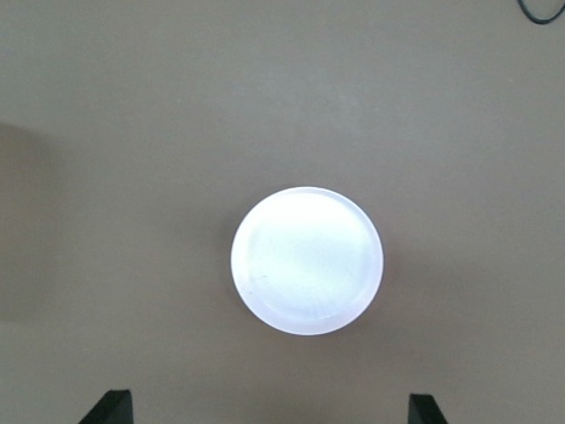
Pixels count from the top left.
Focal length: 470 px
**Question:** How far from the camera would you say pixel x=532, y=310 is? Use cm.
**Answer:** 56.3 centimetres

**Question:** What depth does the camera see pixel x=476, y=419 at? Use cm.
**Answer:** 58.3 centimetres

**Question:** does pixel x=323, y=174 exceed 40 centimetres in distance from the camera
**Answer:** Yes

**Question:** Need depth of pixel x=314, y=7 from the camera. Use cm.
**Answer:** 55.8 centimetres

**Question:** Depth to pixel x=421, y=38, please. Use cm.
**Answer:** 54.8 centimetres

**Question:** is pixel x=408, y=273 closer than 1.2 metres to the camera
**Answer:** Yes

